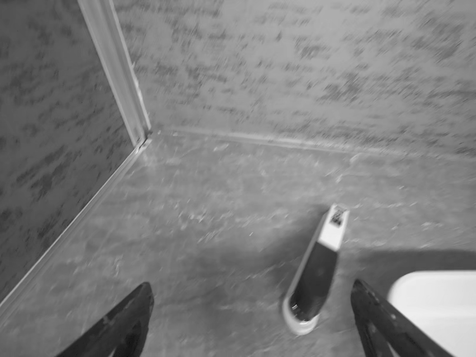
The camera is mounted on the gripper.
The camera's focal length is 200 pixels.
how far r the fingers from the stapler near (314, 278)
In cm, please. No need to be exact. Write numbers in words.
eleven centimetres
